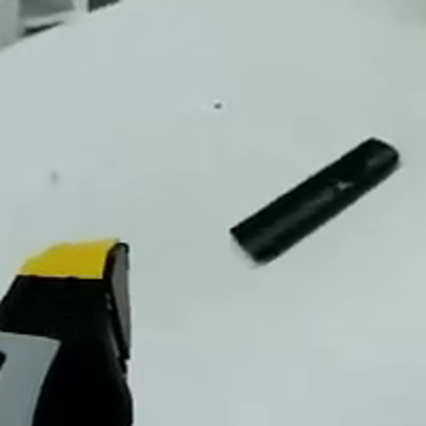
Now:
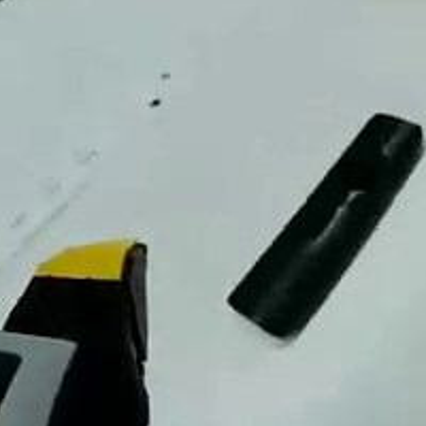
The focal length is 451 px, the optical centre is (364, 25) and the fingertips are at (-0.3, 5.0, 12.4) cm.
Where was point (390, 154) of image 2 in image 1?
[371, 167]
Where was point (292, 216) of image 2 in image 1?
[292, 190]
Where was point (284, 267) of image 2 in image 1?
[275, 220]
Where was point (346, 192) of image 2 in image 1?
[335, 182]
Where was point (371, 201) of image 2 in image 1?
[349, 193]
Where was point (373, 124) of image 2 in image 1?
[366, 144]
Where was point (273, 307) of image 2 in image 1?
[259, 245]
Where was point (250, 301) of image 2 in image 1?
[246, 235]
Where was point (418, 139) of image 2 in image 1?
[394, 163]
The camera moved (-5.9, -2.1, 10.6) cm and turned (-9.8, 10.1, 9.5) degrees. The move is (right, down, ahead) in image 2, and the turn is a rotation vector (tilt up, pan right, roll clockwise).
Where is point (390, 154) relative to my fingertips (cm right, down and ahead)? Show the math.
Match in image 1: (371, 167)
Lens distortion: small
With the camera's turn undone = (371, 167) rotated by (9.8, -10.1, -9.5) degrees = (309, 90)
Shift in x = 309 - 390 = -81 px
Pixels from centre = 309 - 364 = -55 px
Depth = (focal length * move right - pixels from centre * move ahead) / shift = (451 * (-5.9) - (-55) * 10.6) / (-81) = (-2660.9 - (-583)) / (-81) = -2077.9 / (-81) = 25.7 cm
Right of the camera ≈ 1.5 cm
Down from the camera ≈ 7.6 cm
From the fingertips = (right, down, depth) - fingertips = (1.5, 7.6, 25.7) - (-0.3, 5.0, 12.4) = (1.8, 2.6, 13.3) cm
Between the fingers? no
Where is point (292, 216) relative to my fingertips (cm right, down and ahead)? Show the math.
Match in image 1: (292, 190)
Lens distortion: noticeable, but triangulation still works here
With the camera's turn undone = (292, 190) rotated by (9.8, -10.1, -9.5) degrees = (235, 128)
Shift in y = 128 - 216 = -88 px
Pixels from centre = 128 - 25 = 103 px
Depth = (focal length * move down - pixels from centre * move ahead) / shift = (451 * (-2.1) - 103 * 10.6) / (-88) = (-947.1 - 1091.8) / (-88) = -2038.9 / (-88) = 23.2 cm
Right of the camera ≈ -4.0 cm
Down from the camera ≈ 10.6 cm
From the fingertips = (right, down, depth) - fingertips = (-4.0, 10.6, 23.2) - (-0.3, 5.0, 12.4) = (-3.7, 5.6, 10.8) cm
Between the fingers? no
